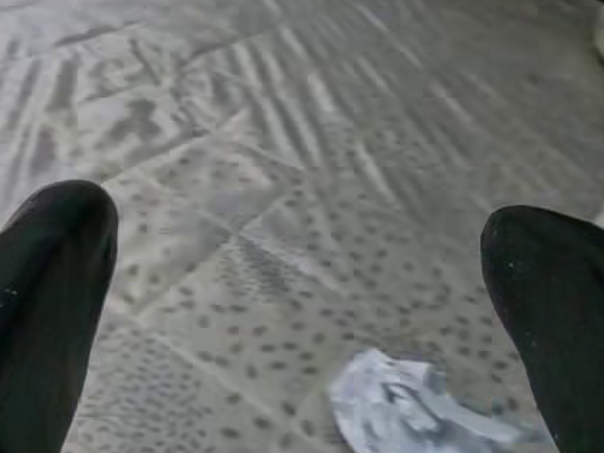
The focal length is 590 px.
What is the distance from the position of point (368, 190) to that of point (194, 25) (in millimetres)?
317

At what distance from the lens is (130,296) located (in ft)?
1.06

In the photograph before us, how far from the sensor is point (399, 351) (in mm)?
336

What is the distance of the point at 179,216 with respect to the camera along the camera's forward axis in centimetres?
38.2

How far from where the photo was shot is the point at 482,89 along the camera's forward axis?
2.185ft

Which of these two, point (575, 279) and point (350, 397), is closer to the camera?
point (575, 279)

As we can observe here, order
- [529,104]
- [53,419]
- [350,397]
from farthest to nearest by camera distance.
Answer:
[529,104], [350,397], [53,419]

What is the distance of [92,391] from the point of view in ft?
0.90

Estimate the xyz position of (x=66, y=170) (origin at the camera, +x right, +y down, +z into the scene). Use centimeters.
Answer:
(-16.3, -3.9, 39.5)

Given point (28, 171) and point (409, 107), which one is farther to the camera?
point (409, 107)

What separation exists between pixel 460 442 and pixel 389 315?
0.354ft

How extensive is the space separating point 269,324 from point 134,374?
79 millimetres

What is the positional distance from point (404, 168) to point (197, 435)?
29.5cm

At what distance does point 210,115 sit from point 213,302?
8.39 inches

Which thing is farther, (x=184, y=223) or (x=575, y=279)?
(x=184, y=223)

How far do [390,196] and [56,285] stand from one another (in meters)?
0.40

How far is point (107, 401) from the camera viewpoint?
272mm

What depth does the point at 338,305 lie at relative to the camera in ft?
1.16

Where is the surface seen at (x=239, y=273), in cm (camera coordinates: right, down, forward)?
(-3.8, 2.9, 35.4)

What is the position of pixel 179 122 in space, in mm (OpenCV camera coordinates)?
(-101, -85, 472)

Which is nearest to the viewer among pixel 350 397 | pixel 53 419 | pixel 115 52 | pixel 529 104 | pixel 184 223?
pixel 53 419

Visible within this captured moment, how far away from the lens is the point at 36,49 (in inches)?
20.48

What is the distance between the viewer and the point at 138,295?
32.4 cm
